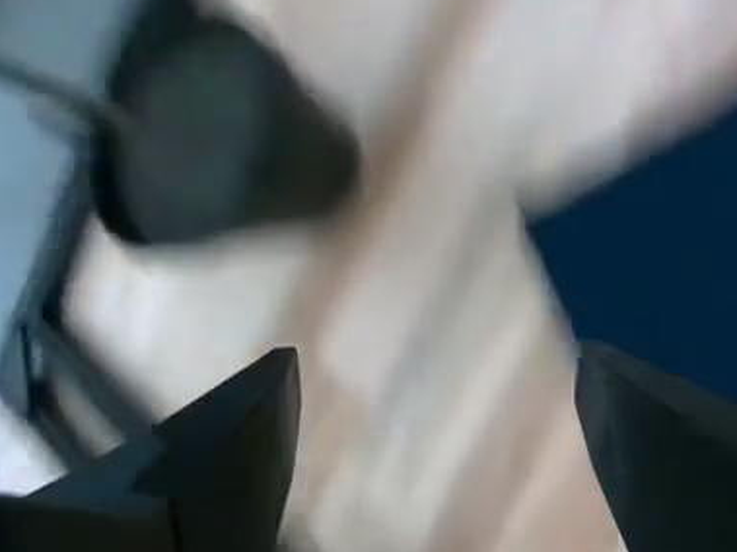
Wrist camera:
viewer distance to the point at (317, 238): 359 millimeters
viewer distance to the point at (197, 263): 410 millimeters
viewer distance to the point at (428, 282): 319 millimeters
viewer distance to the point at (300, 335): 361 millimeters
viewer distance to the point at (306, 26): 376 millimeters
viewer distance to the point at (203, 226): 292 millimeters
